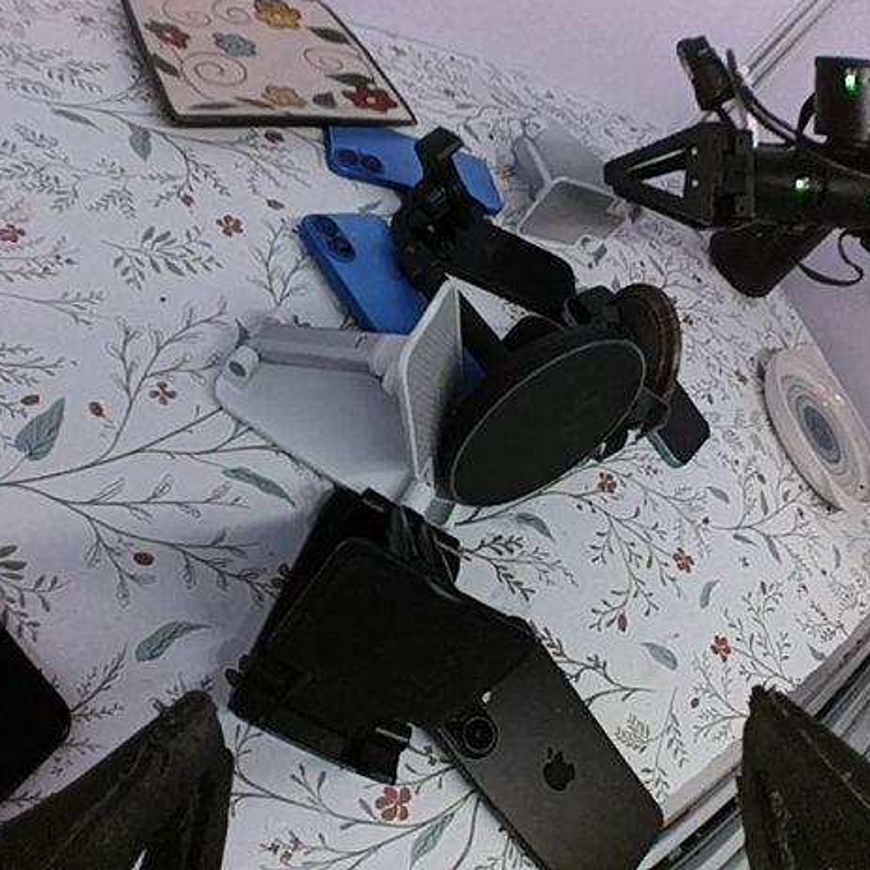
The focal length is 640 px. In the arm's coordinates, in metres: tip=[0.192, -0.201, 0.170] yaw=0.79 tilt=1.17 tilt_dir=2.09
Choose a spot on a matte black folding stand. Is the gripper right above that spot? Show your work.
Matte black folding stand: pixel (372, 649)
Where the gripper would land: (255, 771)
Offset right in the picture ≈ 0.019 m
Offset up in the picture ≈ 0.040 m
Picture right, in the arm's axes = (cos(yaw), sin(yaw)) = (cos(0.79), sin(0.79)) = (0.704, 0.710)
Picture up, in the arm's axes = (-sin(yaw), cos(yaw)) = (-0.710, 0.704)
Move = offset right · picture right + offset up · picture up = 0.019 · (0.704, 0.710) + 0.040 · (-0.710, 0.704) = (-0.015, 0.042) m
Target = tip + move = (0.192, -0.201) + (-0.015, 0.042) = (0.177, -0.159) m
Length of the move = √((-0.015)² + 0.042²) = 0.045 m
Lined up (within 0.02 m)? 0.045 ≥ 0.02, so no
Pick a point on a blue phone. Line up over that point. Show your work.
Blue phone: pixel (361, 155)
Where the gripper would land: (255, 771)
Offset right in the picture ≈ -0.007 m (measured in the arm's xy plane; from this camera angle, the point appears right of the landing spot)
Offset up in the picture ≈ 0.392 m
Picture right, in the arm's axes = (cos(yaw), sin(yaw)) = (cos(0.79), sin(0.79)) = (0.704, 0.710)
Picture up, in the arm's axes = (-sin(yaw), cos(yaw)) = (-0.710, 0.704)
Move = offset right · picture right + offset up · picture up = -0.007 · (0.704, 0.710) + 0.392 · (-0.710, 0.704) = (-0.283, 0.271) m
Target = tip + move = (0.192, -0.201) + (-0.283, 0.271) = (-0.091, 0.070) m
Length of the move = √((-0.283)² + 0.271²) = 0.392 m
Lined up to begin with (within 0.02 m)? 0.392 ≥ 0.02, so no
